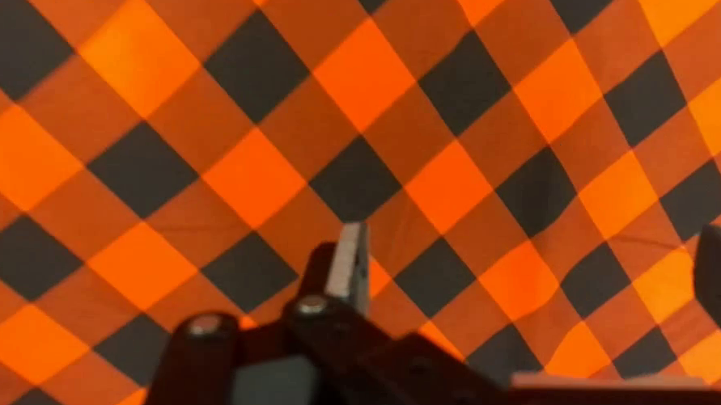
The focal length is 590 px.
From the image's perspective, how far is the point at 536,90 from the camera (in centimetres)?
30.6

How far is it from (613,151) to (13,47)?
0.305 meters

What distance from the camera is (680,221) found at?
345 mm

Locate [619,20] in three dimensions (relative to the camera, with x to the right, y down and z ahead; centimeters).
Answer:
(13.4, -9.4, 29.2)

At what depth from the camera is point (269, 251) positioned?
1.105 ft

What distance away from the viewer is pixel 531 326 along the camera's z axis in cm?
37.1

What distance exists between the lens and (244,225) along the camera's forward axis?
1.080ft

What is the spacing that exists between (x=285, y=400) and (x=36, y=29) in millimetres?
241

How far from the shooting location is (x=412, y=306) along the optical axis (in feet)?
1.176

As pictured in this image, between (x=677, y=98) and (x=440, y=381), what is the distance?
0.947 ft

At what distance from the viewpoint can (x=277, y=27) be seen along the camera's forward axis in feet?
0.938

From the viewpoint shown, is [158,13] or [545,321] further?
[545,321]

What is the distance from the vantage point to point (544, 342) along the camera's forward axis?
0.377 m

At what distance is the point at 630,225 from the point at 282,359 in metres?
0.292

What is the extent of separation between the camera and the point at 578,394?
94 millimetres

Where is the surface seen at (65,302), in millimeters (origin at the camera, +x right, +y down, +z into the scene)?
(-158, 54, 342)

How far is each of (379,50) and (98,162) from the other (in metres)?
0.151

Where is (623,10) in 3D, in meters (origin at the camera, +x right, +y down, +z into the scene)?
(0.135, -0.099, 0.290)

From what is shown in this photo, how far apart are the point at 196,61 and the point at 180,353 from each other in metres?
0.213

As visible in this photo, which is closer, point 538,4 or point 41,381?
point 538,4
